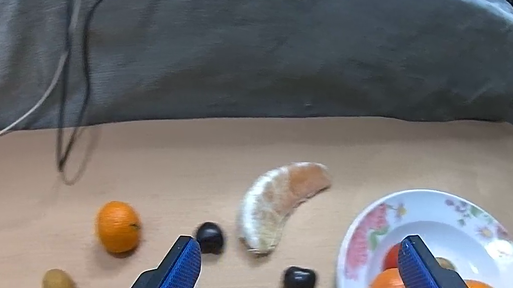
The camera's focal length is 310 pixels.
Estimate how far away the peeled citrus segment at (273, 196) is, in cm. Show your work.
Real size ~ 4.2 cm
Endpoints: (255, 180), (293, 213)
Apparent size = sqrt((293 - 255)**2 + (213 - 180)**2) = 50 px
Depth = focal length * real size / apparent size = 310 * 4.2 / 50 = 26.0 cm
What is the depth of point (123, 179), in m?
0.240
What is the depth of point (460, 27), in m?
0.316
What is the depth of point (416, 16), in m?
0.295
